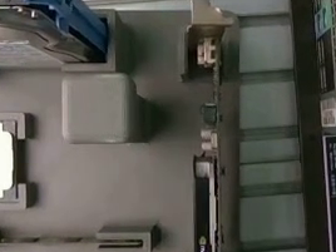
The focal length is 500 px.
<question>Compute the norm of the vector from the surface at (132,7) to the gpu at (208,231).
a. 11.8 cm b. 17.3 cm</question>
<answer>b. 17.3 cm</answer>
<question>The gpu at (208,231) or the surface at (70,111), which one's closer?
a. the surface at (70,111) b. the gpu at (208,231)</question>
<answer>a. the surface at (70,111)</answer>
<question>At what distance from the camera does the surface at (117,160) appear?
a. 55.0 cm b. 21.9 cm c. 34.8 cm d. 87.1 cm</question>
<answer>c. 34.8 cm</answer>
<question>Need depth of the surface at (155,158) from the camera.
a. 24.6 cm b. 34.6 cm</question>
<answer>b. 34.6 cm</answer>
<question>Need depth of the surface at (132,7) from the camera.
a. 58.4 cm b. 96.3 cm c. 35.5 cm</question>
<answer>c. 35.5 cm</answer>
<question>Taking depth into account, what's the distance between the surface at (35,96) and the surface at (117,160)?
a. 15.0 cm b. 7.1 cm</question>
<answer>b. 7.1 cm</answer>
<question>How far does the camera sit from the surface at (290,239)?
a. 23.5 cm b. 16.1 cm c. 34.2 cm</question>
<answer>c. 34.2 cm</answer>
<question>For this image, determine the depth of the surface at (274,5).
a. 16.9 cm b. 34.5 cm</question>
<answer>b. 34.5 cm</answer>
